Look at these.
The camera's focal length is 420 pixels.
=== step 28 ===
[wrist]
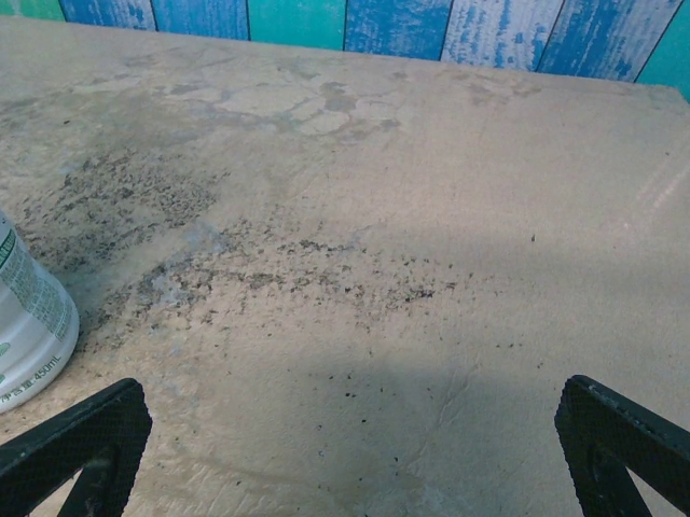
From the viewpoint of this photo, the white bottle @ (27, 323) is one hundred fifty-four millimetres away.
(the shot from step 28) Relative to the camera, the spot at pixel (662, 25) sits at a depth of three hundred seventy millimetres.
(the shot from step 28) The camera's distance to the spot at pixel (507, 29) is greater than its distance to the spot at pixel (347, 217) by one hundred thirty-four millimetres.
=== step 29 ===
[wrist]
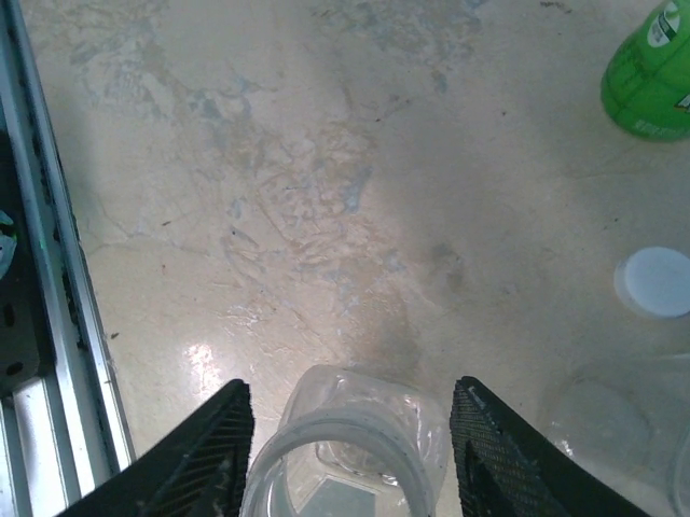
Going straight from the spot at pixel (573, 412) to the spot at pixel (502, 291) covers seventy-three millimetres.
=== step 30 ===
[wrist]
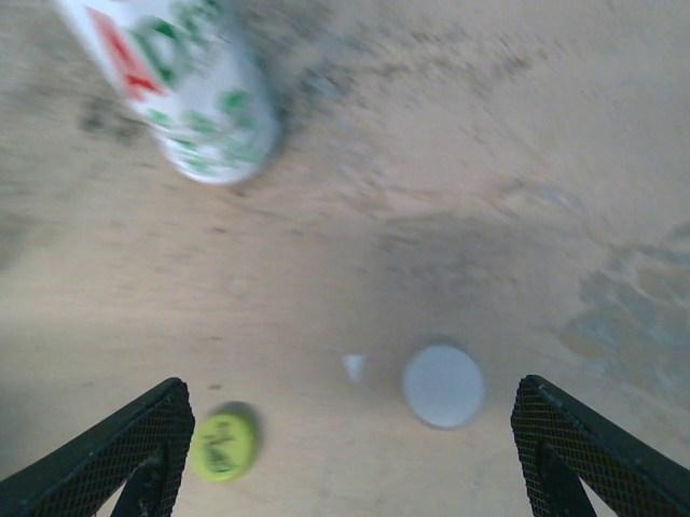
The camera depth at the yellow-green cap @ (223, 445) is one hundred ninety-one millimetres.
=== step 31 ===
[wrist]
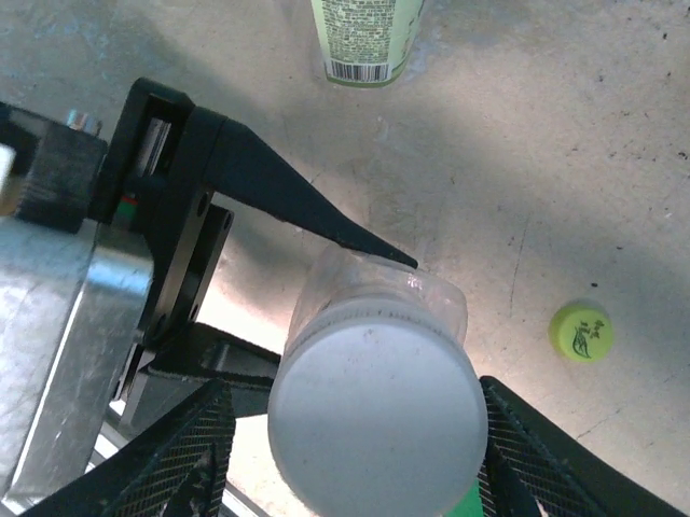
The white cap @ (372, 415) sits seventy-five millimetres from the camera.
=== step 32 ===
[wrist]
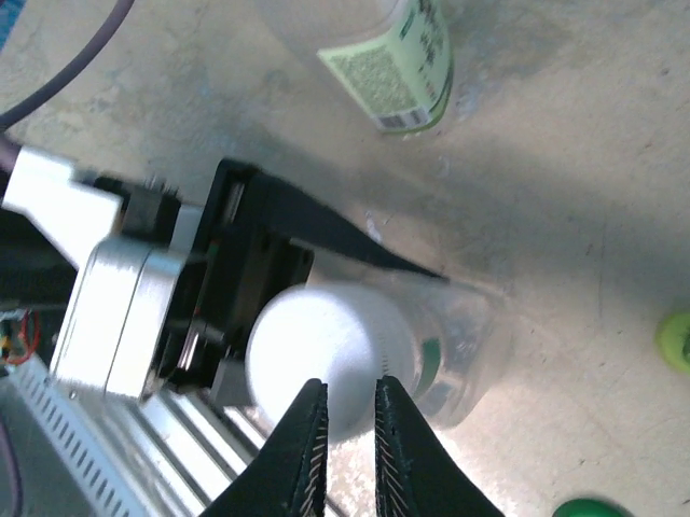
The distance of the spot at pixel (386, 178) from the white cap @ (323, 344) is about one hundred ninety-five millimetres.
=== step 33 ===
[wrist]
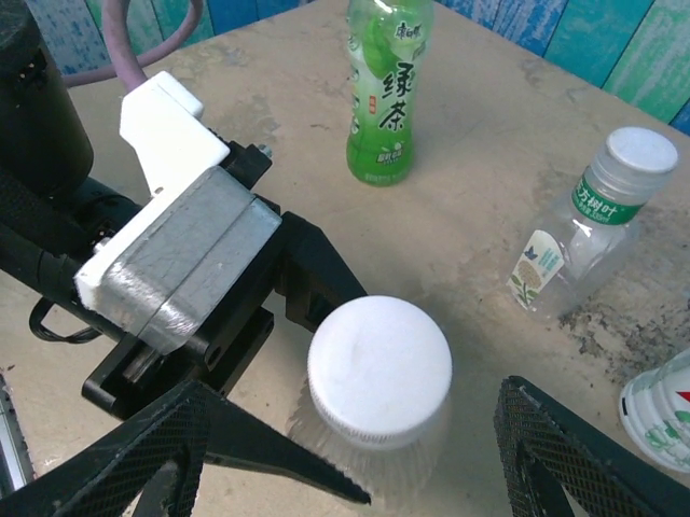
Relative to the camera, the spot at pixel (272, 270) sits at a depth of one hundred seventy-three millimetres.
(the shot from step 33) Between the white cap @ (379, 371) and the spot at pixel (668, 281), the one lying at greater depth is the spot at pixel (668, 281).
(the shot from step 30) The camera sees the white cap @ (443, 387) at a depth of two hundred six millimetres.
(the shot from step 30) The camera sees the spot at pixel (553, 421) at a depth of seventy-seven millimetres.
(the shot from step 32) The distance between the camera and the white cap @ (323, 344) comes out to ninety-nine millimetres.
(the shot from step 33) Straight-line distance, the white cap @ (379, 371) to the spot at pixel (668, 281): three hundred eighty-nine millimetres.
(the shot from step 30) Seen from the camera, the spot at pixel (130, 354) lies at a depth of two hundred nineteen millimetres.
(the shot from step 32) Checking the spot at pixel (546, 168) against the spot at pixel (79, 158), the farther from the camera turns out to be the spot at pixel (79, 158).
